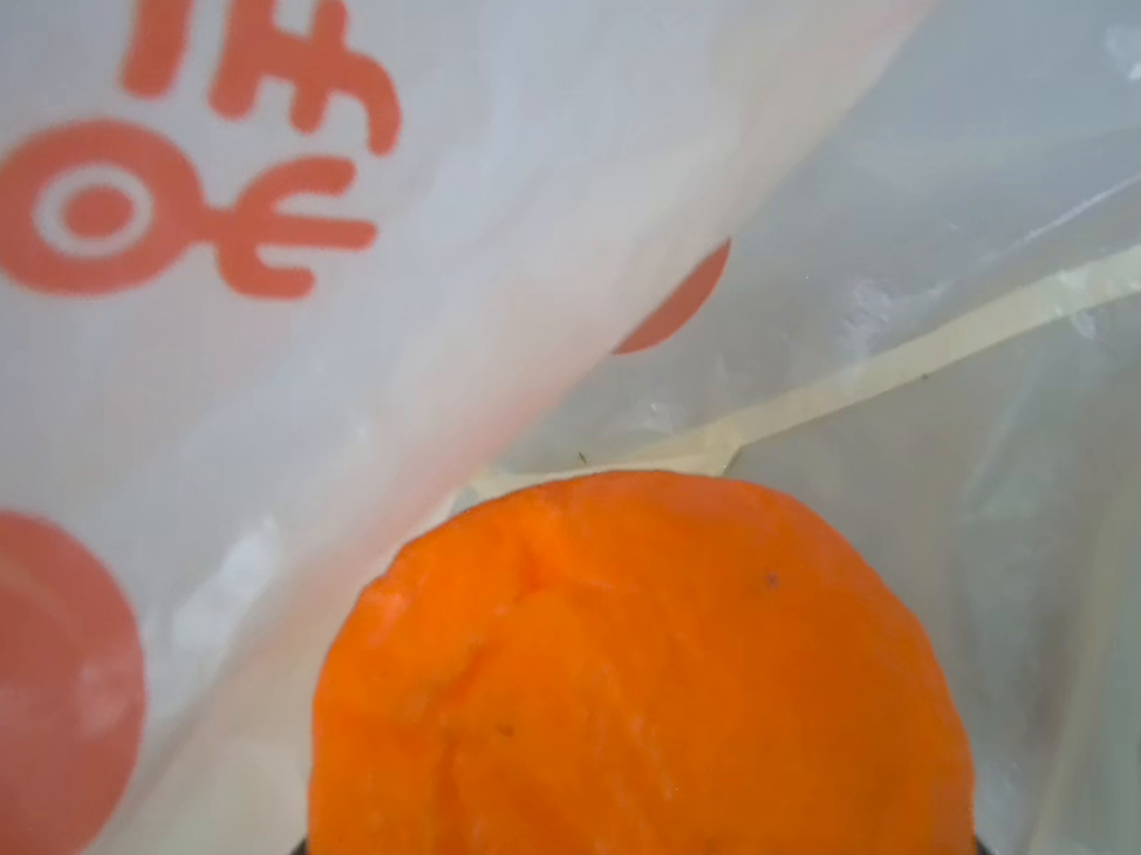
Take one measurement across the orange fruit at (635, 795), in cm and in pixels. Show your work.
True size ≈ 6.4 cm
Endpoints: (309, 795), (972, 795)
Size in the image = 972 - 309 = 663 px
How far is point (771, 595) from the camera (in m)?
0.08
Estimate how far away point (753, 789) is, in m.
0.07
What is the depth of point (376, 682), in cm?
7.6
